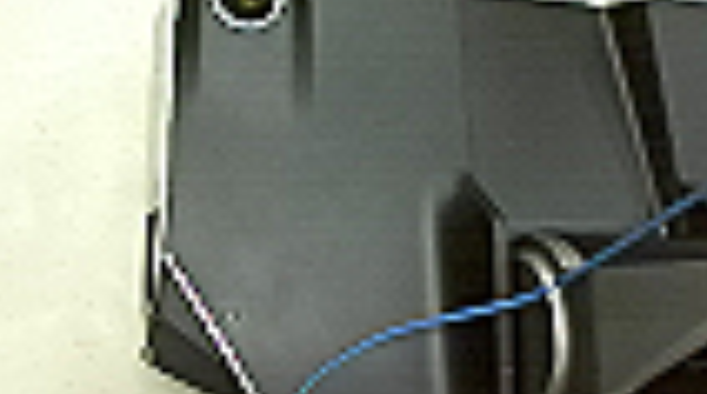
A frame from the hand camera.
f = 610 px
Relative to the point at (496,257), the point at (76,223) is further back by 0.28 meters.
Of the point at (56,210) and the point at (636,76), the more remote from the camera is the point at (56,210).
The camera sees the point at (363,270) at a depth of 0.43 meters.
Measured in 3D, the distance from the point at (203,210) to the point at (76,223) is 0.33 meters.
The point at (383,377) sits 0.41 meters from the camera.
